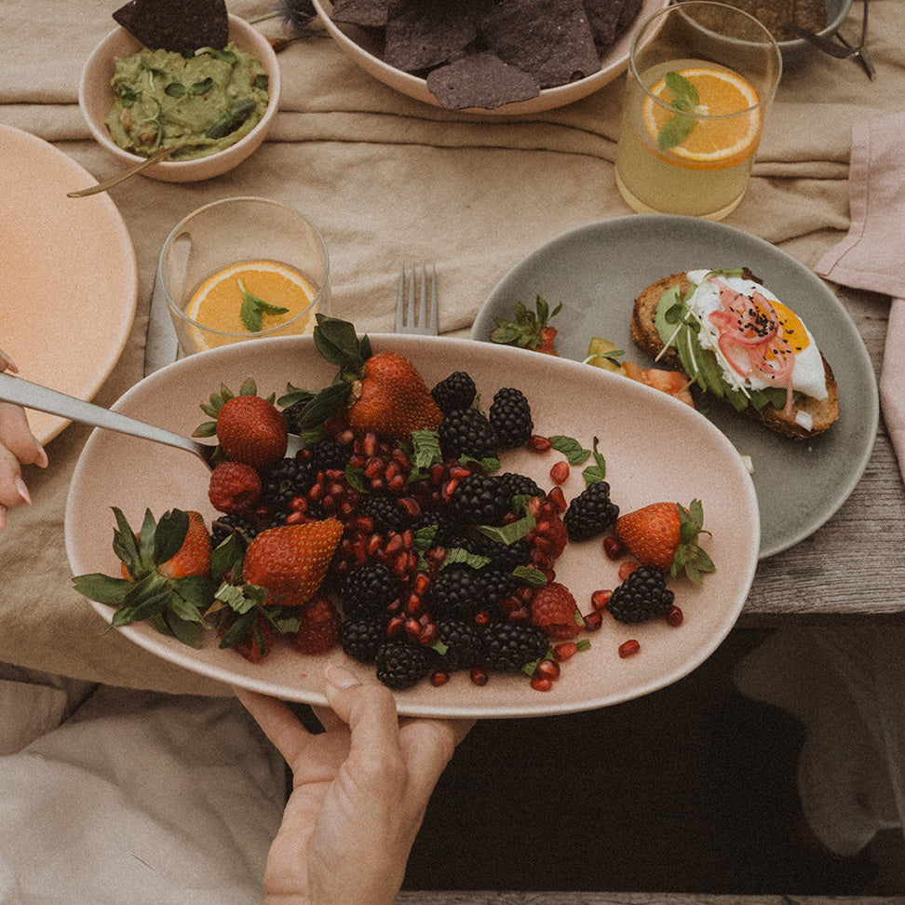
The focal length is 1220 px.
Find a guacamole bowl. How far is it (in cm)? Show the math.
Position in the image: (173, 169)
Edges: (78, 99), (276, 112)
Span in pixels = sqrt((276 - 78)^2 + (112 - 99)^2) = 198 px
Physical span: about 10.3 cm
Depth = focal length * physical span / span in pixels = 1220 * 10.3 / 198 = 63.5 cm
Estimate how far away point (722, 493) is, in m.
0.561
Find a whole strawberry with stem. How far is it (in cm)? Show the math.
Position in the image: (369, 386)
Edges: (315, 344), (434, 429)
Span in pixels = sqrt((434 - 315)^2 + (429 - 344)^2) = 146 px
Physical span: about 6.6 cm
Depth = focal length * physical span / span in pixels = 1220 * 6.6 / 146 = 55.2 cm
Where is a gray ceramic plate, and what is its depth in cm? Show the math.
Position in the image: (689, 245)
Edges: (563, 234), (865, 466)
Span in pixels = sqrt((865 - 563)^2 + (466 - 234)^2) = 381 px
Physical span: about 19.8 cm
Depth = focal length * physical span / span in pixels = 1220 * 19.8 / 381 = 63.4 cm
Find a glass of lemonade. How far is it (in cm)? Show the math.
Position in the image: (242, 274)
Edges: (155, 290), (326, 255)
Span in pixels = sqrt((326 - 155)^2 + (290 - 255)^2) = 175 px
Physical span: about 8.8 cm
Depth = focal length * physical span / span in pixels = 1220 * 8.8 / 175 = 61.3 cm
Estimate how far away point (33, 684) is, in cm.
67.4
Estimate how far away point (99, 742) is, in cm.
65.6
